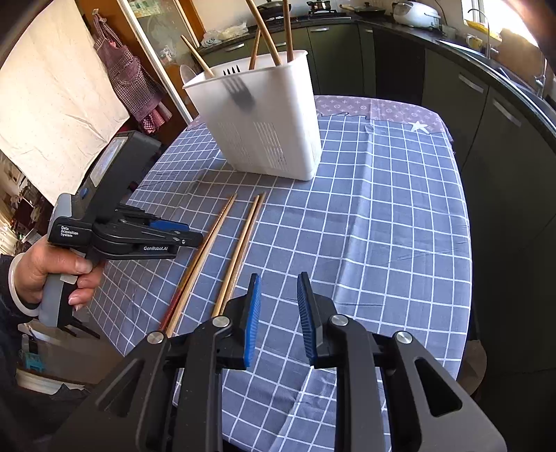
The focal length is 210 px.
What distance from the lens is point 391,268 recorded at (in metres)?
0.19

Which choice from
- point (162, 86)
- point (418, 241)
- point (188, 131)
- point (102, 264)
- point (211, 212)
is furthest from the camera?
point (162, 86)

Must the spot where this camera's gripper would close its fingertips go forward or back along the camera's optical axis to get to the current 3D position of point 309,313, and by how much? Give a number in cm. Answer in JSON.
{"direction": "back", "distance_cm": 4.6}

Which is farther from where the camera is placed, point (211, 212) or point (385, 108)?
point (385, 108)

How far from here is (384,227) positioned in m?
0.21

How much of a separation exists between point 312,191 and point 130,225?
0.20 m

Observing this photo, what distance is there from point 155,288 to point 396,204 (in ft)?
1.06

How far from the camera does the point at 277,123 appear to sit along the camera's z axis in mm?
200

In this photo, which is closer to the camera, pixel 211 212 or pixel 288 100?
pixel 288 100

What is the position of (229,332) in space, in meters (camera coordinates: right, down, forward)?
(-0.018, 0.039, 0.073)

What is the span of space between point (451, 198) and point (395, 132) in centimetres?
14.3

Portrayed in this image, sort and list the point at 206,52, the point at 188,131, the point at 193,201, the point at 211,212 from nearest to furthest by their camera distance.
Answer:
the point at 211,212, the point at 193,201, the point at 188,131, the point at 206,52

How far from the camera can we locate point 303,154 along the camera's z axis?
0.23 m

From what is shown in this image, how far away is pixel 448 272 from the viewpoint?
6.49 inches

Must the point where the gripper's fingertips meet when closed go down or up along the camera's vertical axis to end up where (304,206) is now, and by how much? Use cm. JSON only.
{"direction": "up", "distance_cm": 6.4}

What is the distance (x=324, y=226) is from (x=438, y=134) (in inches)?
10.81

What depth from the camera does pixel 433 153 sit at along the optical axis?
0.24m

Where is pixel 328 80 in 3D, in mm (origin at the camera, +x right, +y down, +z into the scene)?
(427, -1224, 1414)

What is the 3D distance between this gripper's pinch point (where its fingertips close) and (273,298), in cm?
8.3

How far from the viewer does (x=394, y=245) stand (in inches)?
7.79

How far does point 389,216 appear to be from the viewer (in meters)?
0.21

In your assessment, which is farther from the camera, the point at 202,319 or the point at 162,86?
the point at 162,86

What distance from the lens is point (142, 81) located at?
83.0cm

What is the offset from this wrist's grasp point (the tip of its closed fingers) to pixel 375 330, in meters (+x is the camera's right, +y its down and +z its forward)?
(0.089, 0.055, 0.034)

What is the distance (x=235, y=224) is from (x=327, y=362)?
220 millimetres

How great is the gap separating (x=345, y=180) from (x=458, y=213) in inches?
6.11

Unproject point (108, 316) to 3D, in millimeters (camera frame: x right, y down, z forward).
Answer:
(-270, 139, 244)
